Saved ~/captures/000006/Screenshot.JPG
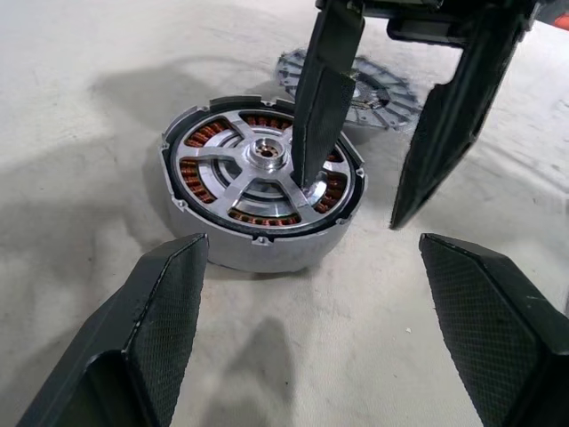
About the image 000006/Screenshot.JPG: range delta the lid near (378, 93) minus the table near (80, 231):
8.3cm.
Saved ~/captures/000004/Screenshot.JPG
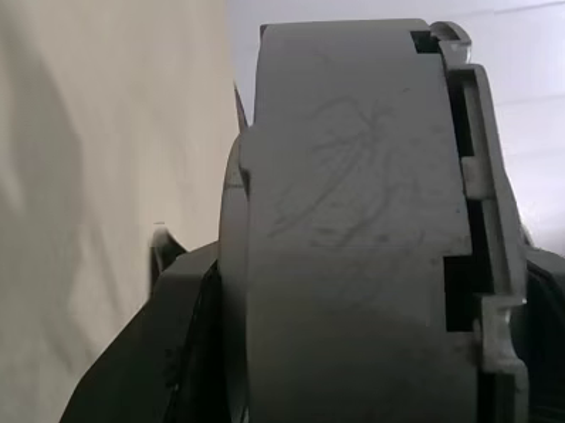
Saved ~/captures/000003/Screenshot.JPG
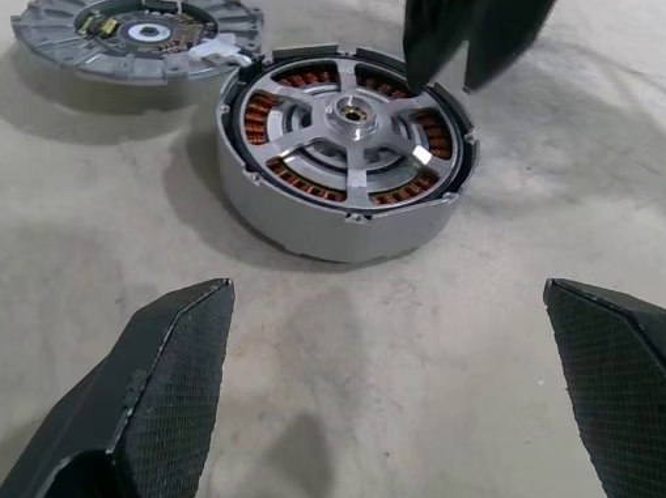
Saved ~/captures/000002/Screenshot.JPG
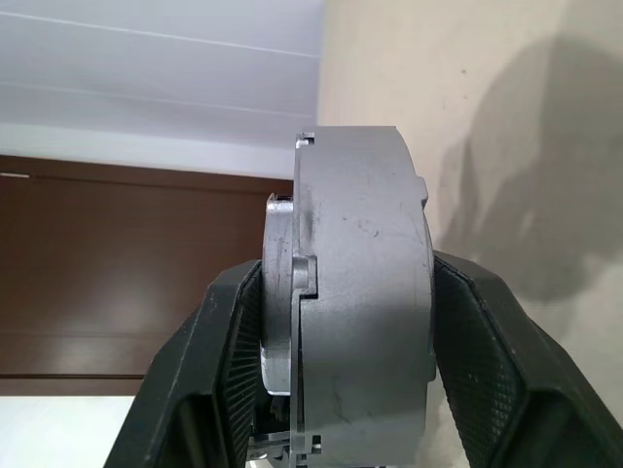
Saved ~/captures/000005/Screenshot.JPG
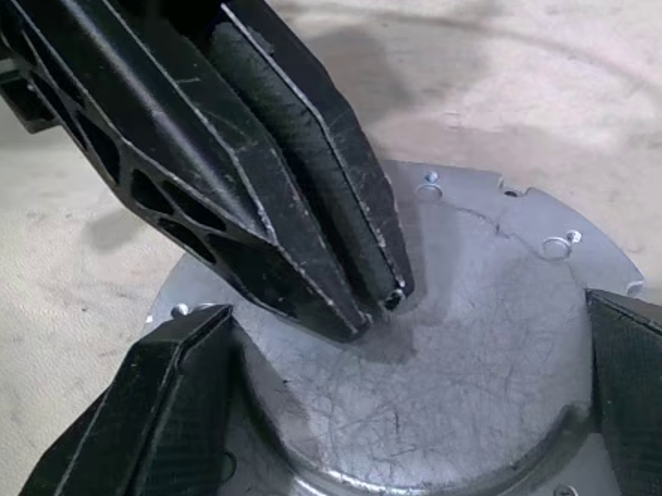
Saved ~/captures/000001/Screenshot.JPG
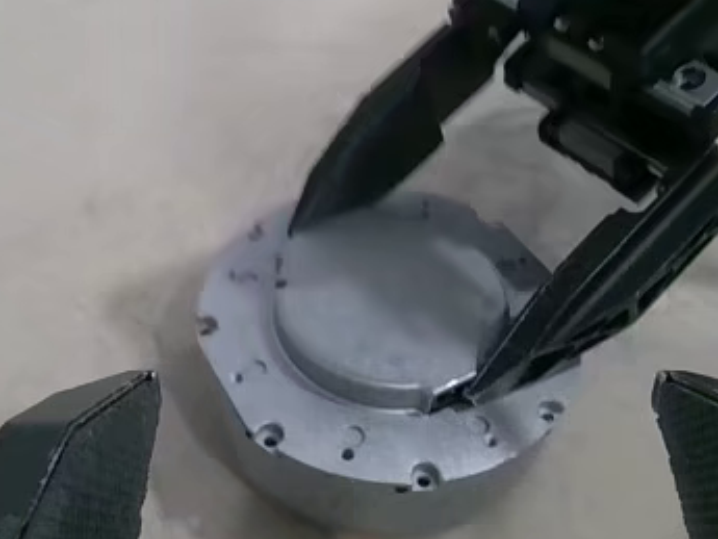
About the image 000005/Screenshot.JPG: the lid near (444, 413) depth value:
8.9cm.
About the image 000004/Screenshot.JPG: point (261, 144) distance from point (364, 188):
1.7cm.
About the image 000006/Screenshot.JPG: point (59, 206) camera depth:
15.8cm.
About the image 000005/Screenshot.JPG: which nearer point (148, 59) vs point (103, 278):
Point (148, 59).
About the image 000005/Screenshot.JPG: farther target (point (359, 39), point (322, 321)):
Point (359, 39).
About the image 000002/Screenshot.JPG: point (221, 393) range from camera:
6.2cm.
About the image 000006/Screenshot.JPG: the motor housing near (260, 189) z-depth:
15.4cm.
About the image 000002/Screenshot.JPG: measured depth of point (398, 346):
8.0cm.
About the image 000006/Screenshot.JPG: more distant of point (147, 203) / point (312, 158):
Point (147, 203).
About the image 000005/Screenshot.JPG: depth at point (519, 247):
10.6cm.
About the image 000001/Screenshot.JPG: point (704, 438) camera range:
9.1cm.
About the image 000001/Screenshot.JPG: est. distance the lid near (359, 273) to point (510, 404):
4.9cm.
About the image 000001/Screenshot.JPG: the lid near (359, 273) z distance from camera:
20.1cm.
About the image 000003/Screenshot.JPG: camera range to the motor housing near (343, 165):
17.7cm.
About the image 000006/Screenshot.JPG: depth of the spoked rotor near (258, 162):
15.7cm.
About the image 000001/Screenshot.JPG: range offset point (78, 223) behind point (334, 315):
5.9cm.
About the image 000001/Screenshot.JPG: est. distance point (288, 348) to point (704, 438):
10.9cm.
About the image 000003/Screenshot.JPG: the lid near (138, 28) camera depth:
20.7cm.
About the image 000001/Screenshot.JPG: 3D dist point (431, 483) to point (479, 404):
2.1cm.
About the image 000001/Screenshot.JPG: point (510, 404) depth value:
18.0cm.
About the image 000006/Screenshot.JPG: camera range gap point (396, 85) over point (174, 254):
16.5cm.
